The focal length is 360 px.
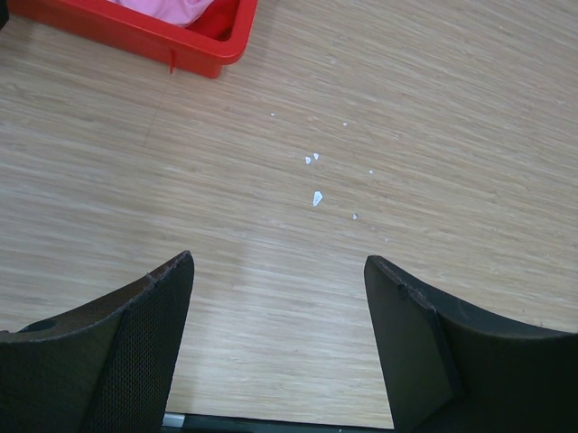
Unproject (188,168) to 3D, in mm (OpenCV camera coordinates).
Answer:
(-97, -48, 338)

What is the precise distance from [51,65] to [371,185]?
1.075 ft

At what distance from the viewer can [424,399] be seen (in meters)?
0.089

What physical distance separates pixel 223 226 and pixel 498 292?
335 mm

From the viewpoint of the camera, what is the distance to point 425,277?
0.399 meters

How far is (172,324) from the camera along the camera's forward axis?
11.9 centimetres

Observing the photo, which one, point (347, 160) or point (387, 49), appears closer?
point (347, 160)

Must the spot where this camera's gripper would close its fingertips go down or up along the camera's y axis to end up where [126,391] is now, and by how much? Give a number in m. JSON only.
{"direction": "down", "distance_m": 0.023}

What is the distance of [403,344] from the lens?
0.338 feet

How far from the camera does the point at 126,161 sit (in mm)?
324

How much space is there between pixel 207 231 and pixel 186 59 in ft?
0.514

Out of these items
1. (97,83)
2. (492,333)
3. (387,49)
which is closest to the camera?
(492,333)

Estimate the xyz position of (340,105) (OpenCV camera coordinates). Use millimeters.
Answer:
(55, -124, 388)

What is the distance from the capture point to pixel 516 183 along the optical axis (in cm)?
44.5

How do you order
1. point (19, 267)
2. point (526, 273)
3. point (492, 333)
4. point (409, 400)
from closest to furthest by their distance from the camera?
point (492, 333) → point (409, 400) → point (19, 267) → point (526, 273)

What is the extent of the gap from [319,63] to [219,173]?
0.165 m

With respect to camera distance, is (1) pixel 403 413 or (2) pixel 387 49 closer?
(1) pixel 403 413

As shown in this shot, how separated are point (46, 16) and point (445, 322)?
378 millimetres

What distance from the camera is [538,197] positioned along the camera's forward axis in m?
0.454

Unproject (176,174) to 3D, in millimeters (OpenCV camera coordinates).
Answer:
(-107, -42, 335)

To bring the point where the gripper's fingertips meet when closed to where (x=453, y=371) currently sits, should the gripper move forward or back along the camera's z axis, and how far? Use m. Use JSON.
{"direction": "back", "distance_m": 0.075}

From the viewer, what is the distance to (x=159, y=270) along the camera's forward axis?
0.123m

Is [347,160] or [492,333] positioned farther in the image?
[347,160]

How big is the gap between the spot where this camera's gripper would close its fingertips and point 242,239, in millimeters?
202

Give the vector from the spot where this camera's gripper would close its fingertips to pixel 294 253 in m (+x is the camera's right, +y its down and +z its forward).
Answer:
(0.008, 0.017, 0.210)

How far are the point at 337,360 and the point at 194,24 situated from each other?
35.5cm

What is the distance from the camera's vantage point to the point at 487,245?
42.5 cm
